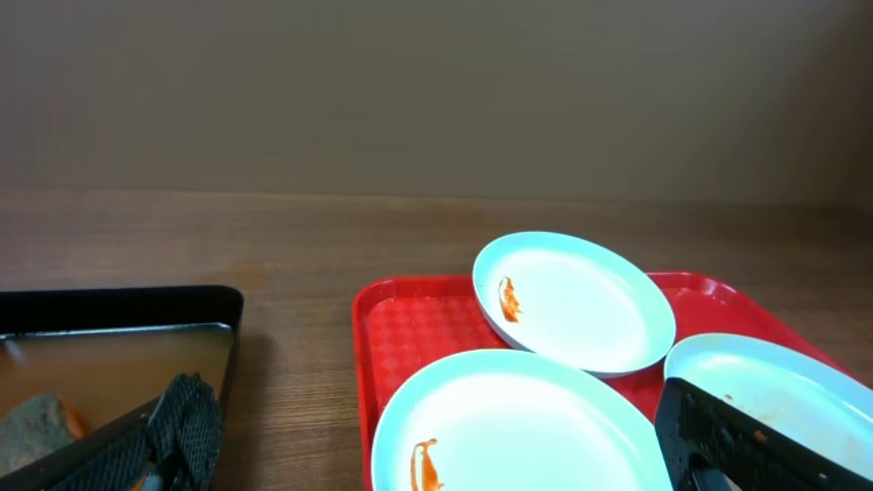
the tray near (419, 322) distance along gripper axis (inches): 9.7
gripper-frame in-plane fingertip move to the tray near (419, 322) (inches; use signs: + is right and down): -0.6, 6.1
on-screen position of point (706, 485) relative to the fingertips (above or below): below
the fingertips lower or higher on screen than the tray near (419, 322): lower
